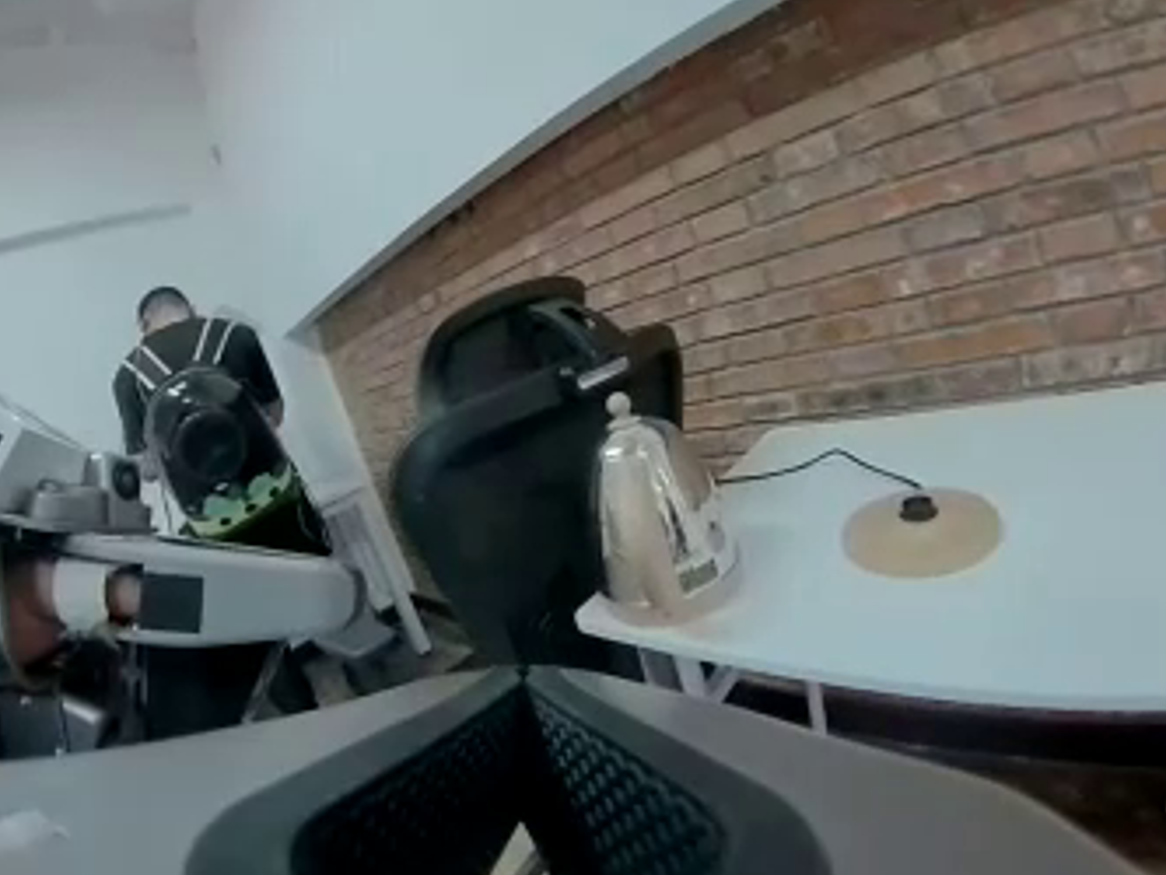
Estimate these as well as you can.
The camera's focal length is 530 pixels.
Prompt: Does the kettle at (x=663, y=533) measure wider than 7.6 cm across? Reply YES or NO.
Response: YES

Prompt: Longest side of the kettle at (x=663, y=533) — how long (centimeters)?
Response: Roughly 19.8 cm

